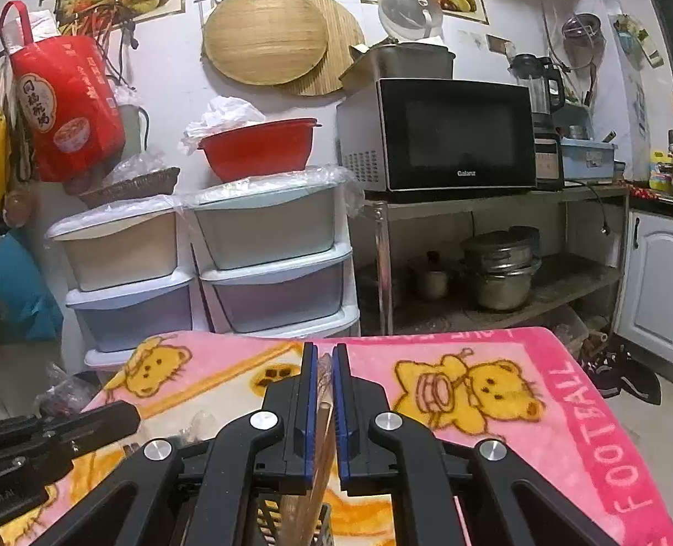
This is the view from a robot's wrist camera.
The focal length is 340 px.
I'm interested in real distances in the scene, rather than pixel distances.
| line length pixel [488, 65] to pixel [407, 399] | 51.7 in |
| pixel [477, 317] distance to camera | 36.2 in |
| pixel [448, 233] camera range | 46.9 in |
